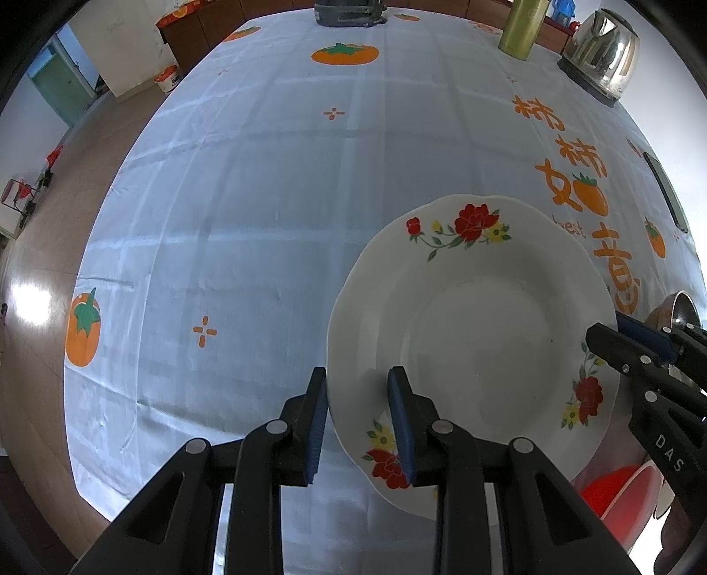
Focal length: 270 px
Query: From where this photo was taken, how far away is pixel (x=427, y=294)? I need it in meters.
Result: About 0.143 meters from the camera.
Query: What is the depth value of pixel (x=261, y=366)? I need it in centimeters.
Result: 16.0 centimeters, roughly.
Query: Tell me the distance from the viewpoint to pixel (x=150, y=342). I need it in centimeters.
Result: Around 16.5 centimeters.
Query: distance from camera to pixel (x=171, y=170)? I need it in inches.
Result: Estimated at 8.1 inches.
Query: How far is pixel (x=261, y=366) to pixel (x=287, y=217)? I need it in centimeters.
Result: Around 10.4 centimeters, point to point.
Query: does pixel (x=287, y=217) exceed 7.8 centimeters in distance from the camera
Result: Yep.
